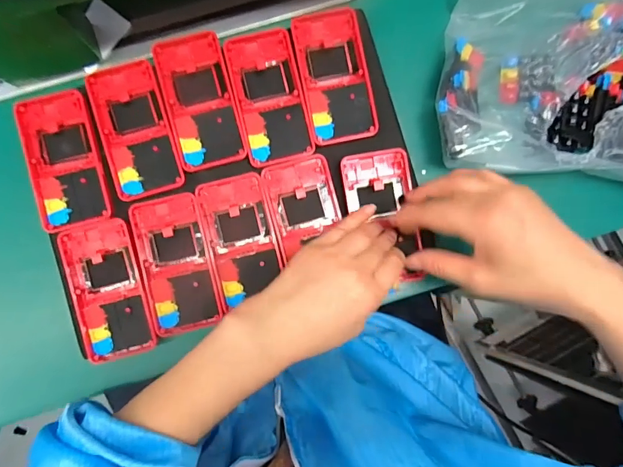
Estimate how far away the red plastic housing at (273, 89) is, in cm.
38.4
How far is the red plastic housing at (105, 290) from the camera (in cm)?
36.8
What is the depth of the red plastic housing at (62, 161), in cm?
37.8
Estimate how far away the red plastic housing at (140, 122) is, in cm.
37.6
